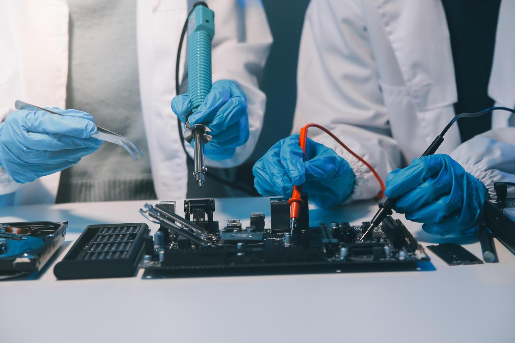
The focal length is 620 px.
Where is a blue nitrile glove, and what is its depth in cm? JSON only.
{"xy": [306, 173], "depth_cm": 69.5}
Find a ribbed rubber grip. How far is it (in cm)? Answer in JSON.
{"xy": [199, 67], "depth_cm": 67.7}
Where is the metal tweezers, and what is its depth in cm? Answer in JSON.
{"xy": [97, 135], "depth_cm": 67.2}
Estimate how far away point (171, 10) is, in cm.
87.8
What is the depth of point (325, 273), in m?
0.561
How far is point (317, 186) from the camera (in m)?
0.737
